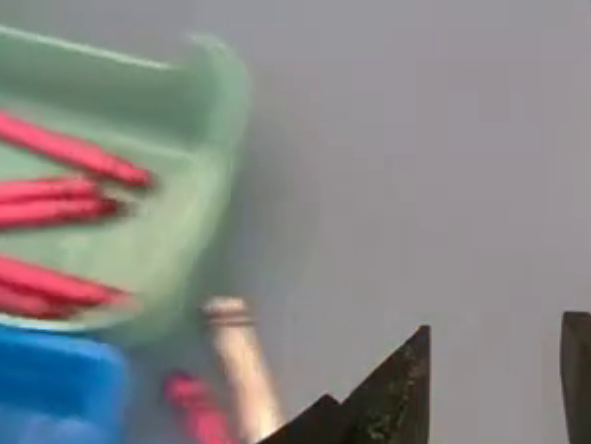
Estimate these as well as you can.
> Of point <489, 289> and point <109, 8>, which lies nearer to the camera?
point <489, 289>
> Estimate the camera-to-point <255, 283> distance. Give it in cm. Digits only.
24.1
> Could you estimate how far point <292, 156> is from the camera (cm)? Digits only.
26.4
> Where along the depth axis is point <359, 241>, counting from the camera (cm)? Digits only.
24.7
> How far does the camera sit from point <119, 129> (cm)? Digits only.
26.2
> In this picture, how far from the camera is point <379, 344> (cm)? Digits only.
22.9
